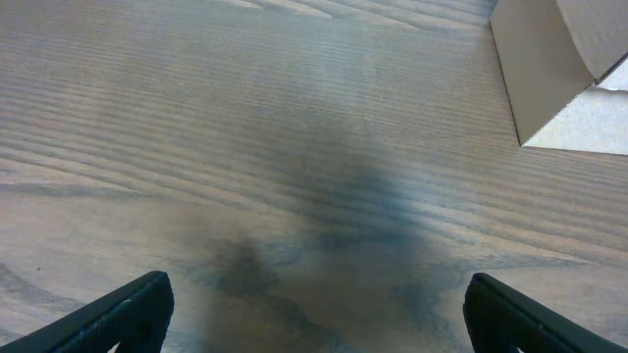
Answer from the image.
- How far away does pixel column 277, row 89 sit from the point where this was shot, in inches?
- 9.1 in
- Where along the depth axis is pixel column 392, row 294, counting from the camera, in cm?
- 16.9 cm
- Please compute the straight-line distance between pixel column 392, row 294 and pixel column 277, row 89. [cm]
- 15.6 cm
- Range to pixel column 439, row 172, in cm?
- 20.4 cm
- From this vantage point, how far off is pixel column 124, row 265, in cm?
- 17.2 cm
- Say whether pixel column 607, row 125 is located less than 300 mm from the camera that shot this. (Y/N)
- Y
